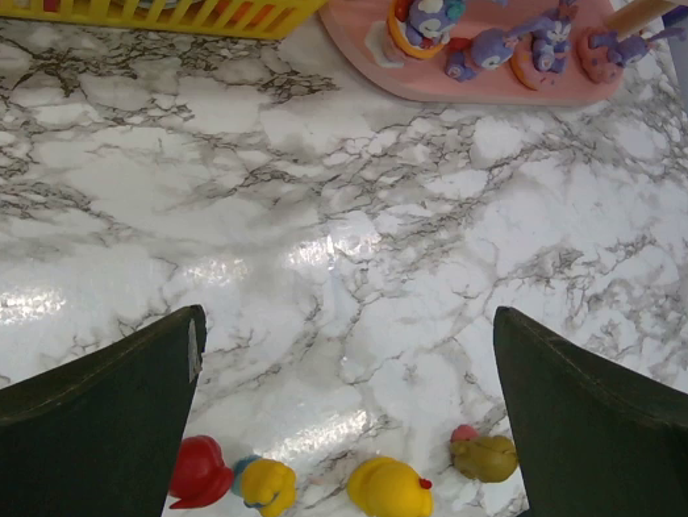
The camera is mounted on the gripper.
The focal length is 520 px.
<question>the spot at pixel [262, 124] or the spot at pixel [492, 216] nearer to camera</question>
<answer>spot at pixel [262, 124]</answer>
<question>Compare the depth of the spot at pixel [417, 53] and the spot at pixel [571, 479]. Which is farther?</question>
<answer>spot at pixel [417, 53]</answer>
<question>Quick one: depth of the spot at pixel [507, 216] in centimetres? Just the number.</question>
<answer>48.3</answer>
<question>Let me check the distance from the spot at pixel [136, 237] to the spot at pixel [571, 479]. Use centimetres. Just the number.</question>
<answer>29.4</answer>
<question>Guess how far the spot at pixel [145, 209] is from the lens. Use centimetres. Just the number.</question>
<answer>33.0</answer>
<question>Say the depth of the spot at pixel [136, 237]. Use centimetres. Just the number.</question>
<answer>32.5</answer>
